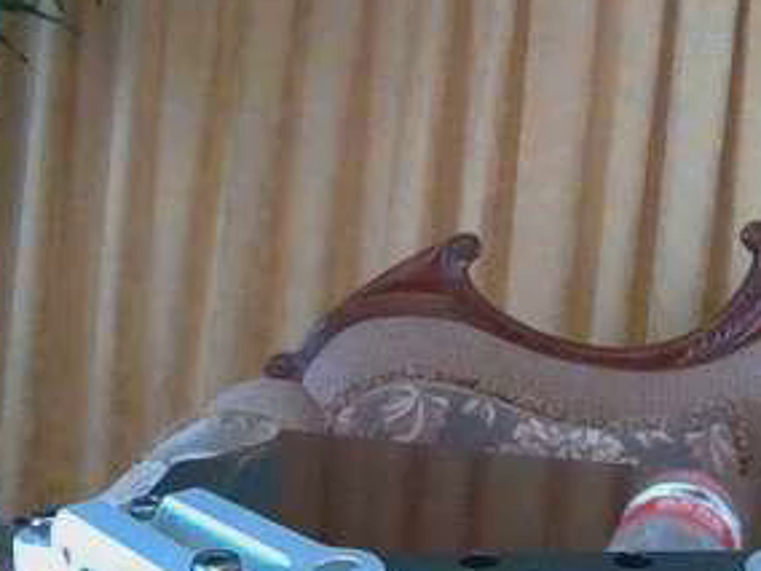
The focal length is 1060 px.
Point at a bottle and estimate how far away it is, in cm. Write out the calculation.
Position in the image: (679, 513)
Edge pixels: (625, 510), (735, 510)
Span in pixels = 735 - 625 = 110 px
Physical span: about 5.7 cm
Depth = focal length * physical span / span in pixels = 1060 * 5.7 / 110 = 54.9 cm
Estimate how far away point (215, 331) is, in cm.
256.6
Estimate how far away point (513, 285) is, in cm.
252.9
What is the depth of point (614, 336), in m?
2.531
